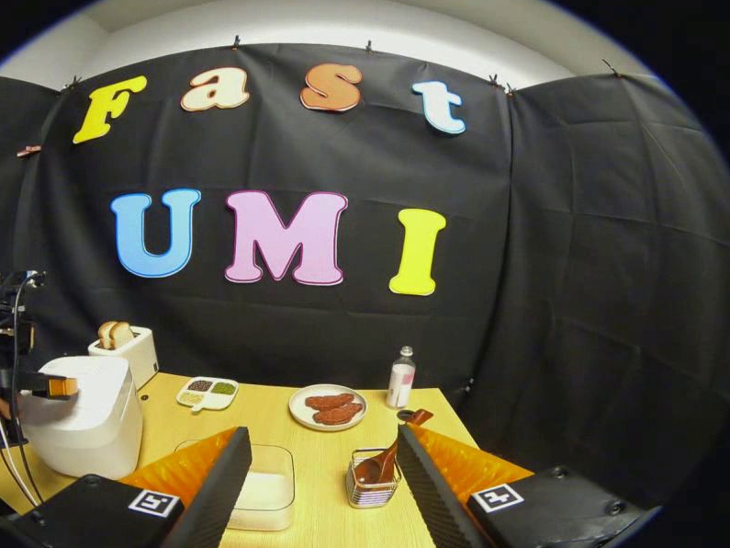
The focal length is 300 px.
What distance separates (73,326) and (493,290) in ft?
5.067

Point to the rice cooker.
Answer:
(85,422)

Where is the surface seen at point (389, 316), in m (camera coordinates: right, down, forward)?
(0.081, 0.152, 0.927)

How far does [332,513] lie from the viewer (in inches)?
12.70

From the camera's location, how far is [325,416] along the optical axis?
61.4 centimetres

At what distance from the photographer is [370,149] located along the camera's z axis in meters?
0.878

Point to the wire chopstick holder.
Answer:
(372, 483)

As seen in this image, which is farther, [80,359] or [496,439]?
[496,439]

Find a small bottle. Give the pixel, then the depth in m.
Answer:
(401, 378), 0.681 m

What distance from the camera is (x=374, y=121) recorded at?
0.878 meters

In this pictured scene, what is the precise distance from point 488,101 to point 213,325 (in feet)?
4.883

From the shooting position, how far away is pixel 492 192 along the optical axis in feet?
3.334

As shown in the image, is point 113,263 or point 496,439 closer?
point 113,263

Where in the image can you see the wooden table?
[329, 542]

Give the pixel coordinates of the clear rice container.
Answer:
(263, 497)

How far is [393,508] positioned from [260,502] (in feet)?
0.737

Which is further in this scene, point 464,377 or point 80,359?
point 464,377

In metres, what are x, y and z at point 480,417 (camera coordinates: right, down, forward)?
(0.463, 0.595, 0.935)

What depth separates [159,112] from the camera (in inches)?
25.65

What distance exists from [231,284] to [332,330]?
345 millimetres

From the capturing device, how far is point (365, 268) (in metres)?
0.894

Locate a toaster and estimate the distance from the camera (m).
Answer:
[129,350], 0.555 m

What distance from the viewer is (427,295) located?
0.956 meters
